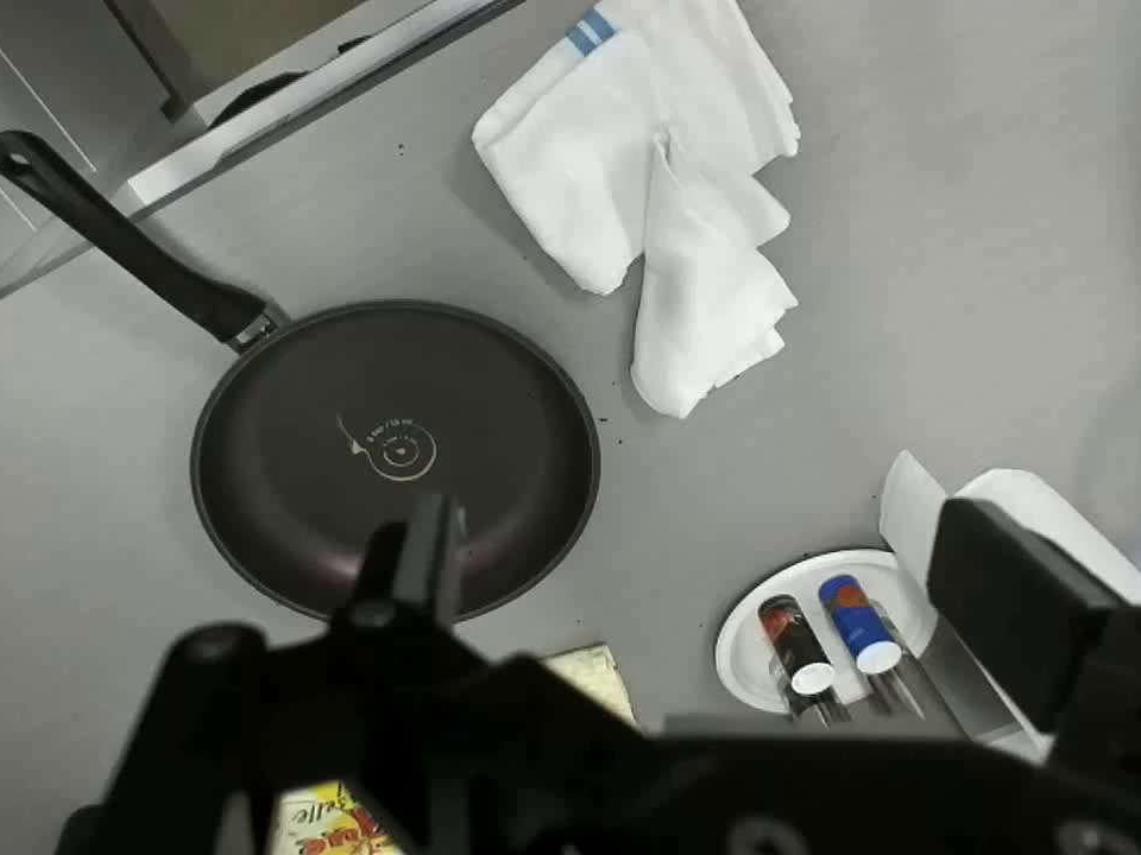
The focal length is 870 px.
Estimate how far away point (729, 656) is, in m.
0.861
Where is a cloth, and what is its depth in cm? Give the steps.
Pixel: (655, 75)
Edge pixels: (561, 265), (789, 108)
Span in the image = √((789 − 561)² + (265 − 108)²) = 277 px
True span ≈ 18.7 cm
Depth = focal length × true span ÷ span in the image = 870 × 18.7 ÷ 277 = 58.7 cm
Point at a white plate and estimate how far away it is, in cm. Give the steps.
Pixel: (745, 654)
Edge pixels: (774, 573), (867, 694)
Span in the image = √((867 − 774)² + (694 − 573)²) = 153 px
True span ≈ 15.5 cm
Depth = focal length × true span ÷ span in the image = 870 × 15.5 ÷ 153 = 88.1 cm
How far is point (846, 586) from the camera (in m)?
0.820
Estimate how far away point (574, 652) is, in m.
0.870
